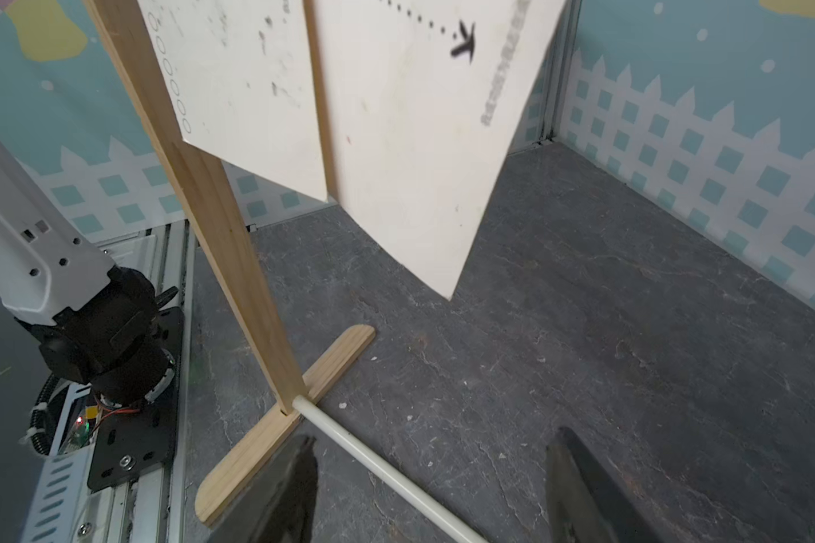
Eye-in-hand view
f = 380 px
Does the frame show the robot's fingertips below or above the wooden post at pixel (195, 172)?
below
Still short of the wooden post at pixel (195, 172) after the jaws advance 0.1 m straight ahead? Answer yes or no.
yes
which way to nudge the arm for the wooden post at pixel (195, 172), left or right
left
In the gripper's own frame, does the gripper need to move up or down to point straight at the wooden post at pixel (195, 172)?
up
